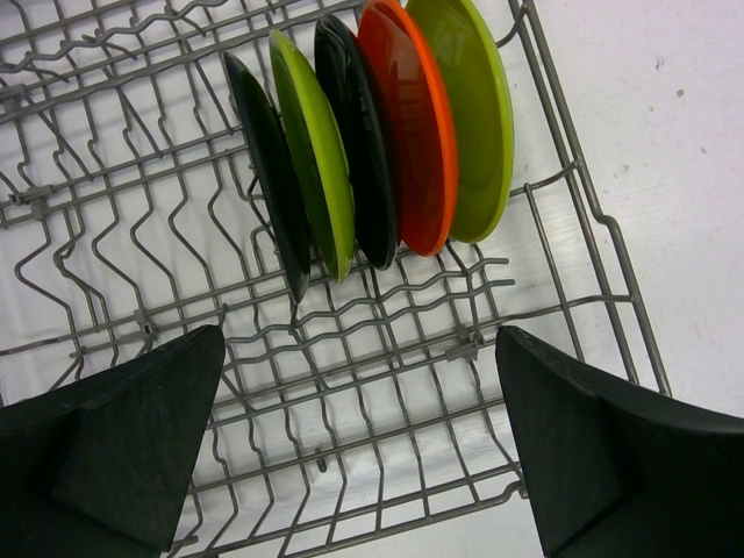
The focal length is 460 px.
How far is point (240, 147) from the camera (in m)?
0.345
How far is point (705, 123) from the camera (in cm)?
33.5
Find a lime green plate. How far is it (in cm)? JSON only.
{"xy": [316, 148], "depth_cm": 20.3}
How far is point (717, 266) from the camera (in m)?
0.333
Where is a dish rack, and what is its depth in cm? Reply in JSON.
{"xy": [357, 429], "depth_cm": 34.2}
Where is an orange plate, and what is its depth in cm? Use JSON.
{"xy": [396, 49], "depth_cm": 22.5}
